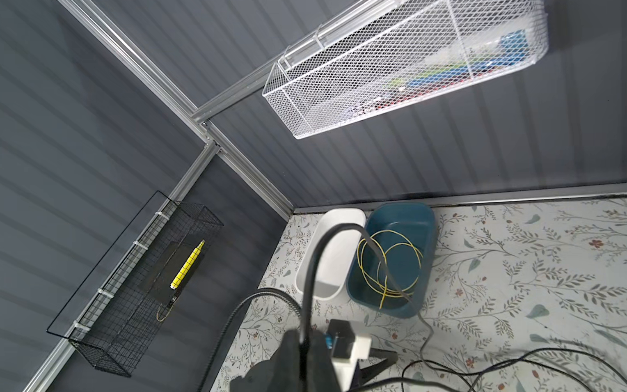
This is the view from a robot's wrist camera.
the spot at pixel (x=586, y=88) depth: 41.8 centimeters
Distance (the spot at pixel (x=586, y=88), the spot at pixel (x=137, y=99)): 95.5 centimeters
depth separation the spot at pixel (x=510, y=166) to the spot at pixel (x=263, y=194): 45.0 centimeters
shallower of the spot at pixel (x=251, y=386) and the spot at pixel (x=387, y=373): The spot at pixel (x=251, y=386)
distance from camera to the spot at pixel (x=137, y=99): 74.2 centimeters
